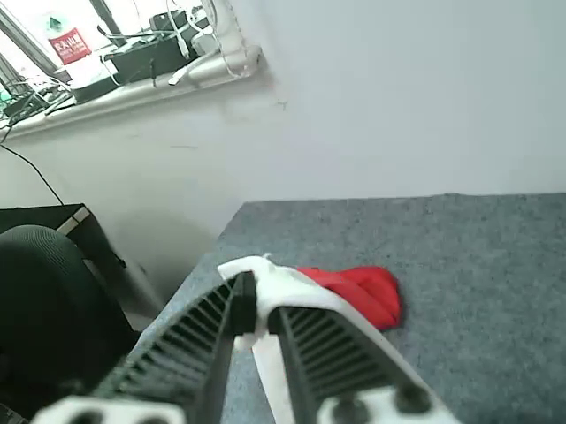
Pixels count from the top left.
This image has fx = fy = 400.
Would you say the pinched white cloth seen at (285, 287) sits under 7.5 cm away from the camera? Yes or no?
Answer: No
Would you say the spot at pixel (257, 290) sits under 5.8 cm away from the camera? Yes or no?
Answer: No
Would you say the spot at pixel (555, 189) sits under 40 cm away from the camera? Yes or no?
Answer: No
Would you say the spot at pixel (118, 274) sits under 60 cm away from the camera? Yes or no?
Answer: No
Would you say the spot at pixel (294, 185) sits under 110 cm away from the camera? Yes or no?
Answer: Yes
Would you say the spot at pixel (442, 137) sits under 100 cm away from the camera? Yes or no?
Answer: Yes
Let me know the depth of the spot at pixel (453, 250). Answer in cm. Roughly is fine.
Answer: 50 cm
